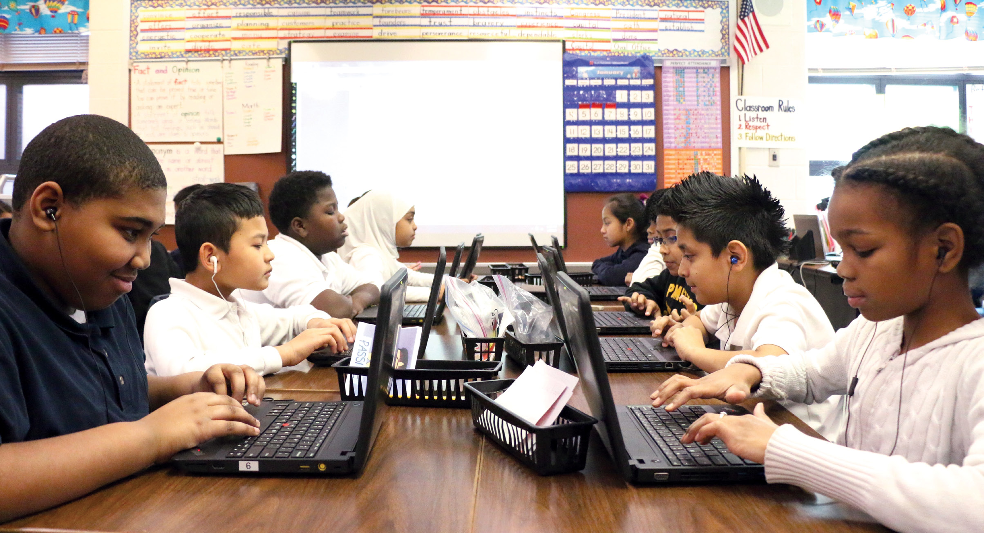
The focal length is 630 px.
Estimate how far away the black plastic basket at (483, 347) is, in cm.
142.1
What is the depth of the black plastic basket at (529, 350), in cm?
136.5
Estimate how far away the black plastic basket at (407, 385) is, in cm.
112.8
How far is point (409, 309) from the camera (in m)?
1.99
